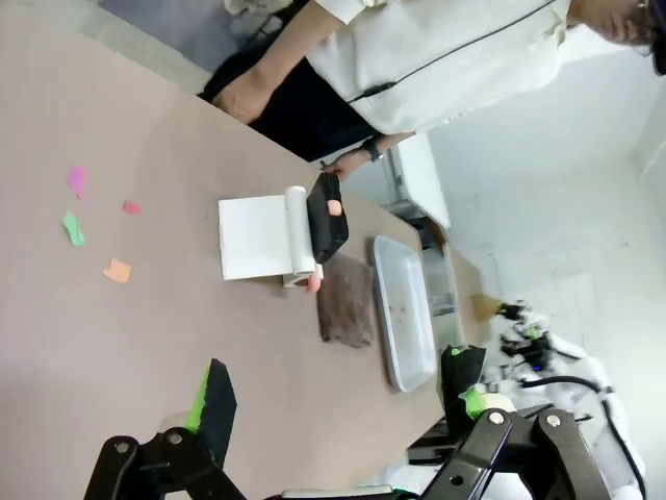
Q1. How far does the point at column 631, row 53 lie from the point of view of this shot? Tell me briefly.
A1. Approximately 6.0 ft.

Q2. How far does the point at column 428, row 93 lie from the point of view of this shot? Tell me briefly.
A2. Approximately 2.3 ft.

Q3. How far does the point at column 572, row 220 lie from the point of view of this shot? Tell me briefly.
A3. Approximately 11.9 ft.

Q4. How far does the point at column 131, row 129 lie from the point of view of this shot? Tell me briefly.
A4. Approximately 1.1 ft.

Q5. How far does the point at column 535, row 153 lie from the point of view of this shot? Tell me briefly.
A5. Approximately 11.2 ft.

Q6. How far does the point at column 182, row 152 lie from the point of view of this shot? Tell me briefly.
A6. Approximately 1.4 ft.

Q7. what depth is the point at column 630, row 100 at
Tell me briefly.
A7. Estimated at 7.6 ft.

